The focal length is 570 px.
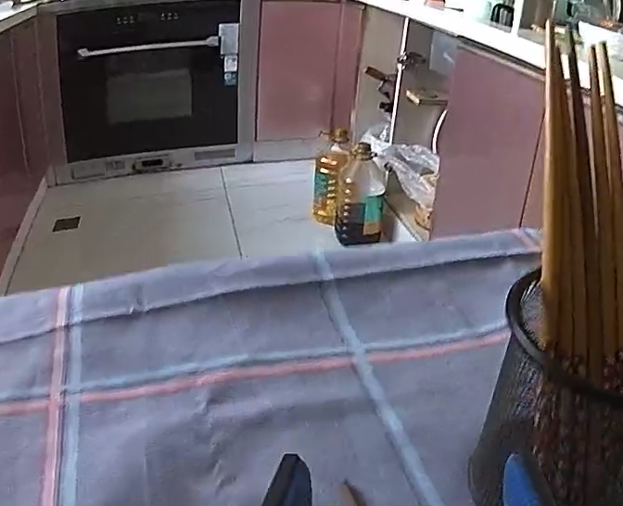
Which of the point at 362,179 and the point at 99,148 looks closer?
the point at 362,179

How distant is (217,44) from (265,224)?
79.5 cm

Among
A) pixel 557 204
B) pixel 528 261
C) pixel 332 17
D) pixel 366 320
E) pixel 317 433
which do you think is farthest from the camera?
pixel 332 17

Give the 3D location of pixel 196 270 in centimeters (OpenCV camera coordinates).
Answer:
(-7.4, 1.0, 36.3)

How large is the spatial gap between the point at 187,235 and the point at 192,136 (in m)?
0.619

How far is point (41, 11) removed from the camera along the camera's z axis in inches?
75.54

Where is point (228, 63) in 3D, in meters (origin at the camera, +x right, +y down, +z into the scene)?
(-0.354, -0.773, 2.234)

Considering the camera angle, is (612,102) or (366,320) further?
(366,320)

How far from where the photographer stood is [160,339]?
316mm

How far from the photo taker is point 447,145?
1443 millimetres

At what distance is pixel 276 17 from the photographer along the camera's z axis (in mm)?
2173

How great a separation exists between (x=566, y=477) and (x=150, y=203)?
2.104 m

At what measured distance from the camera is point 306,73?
91.76 inches

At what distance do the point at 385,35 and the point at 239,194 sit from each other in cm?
81.0

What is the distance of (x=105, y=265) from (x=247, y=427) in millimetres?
1621

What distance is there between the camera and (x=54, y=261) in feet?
5.811

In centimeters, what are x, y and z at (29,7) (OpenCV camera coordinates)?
(-108.5, -93.3, 181.9)

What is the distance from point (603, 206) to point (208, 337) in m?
0.218

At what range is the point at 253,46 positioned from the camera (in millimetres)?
2217

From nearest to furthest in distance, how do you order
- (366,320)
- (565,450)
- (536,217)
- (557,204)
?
(565,450), (557,204), (366,320), (536,217)

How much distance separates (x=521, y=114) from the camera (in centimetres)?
107.1

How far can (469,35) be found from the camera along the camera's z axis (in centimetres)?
121.0
